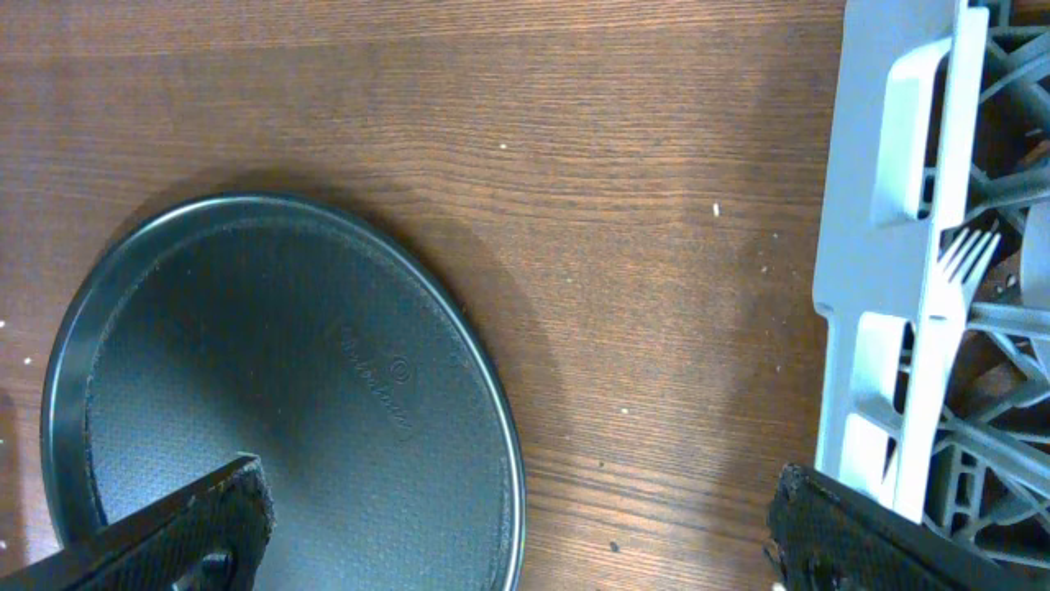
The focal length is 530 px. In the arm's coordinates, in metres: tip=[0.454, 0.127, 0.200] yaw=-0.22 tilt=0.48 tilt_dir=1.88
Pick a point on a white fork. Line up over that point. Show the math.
White fork: at (968, 263)
Where the gripper would land: (615, 350)
Gap right in the picture: about 0.154 m
Gap up in the picture: about 0.047 m
Picture right, in the arm's axes = (cos(yaw), sin(yaw)) = (cos(-0.22), sin(-0.22)) = (0.976, -0.218)
Picture up, in the arm's axes = (-sin(yaw), cos(yaw)) = (0.218, 0.976)
Move = gap right * picture right + gap up * picture up = 0.154 * (0.976, -0.218) + 0.047 * (0.218, 0.976) = (0.161, 0.012) m
Goal = tip + move = (0.454, 0.127) + (0.161, 0.012) = (0.615, 0.139) m
Length of the move = sqrt(0.161^2 + 0.012^2) = 0.161 m
Already lined up (within 0.02 m)? 0.161 >= 0.02, so no
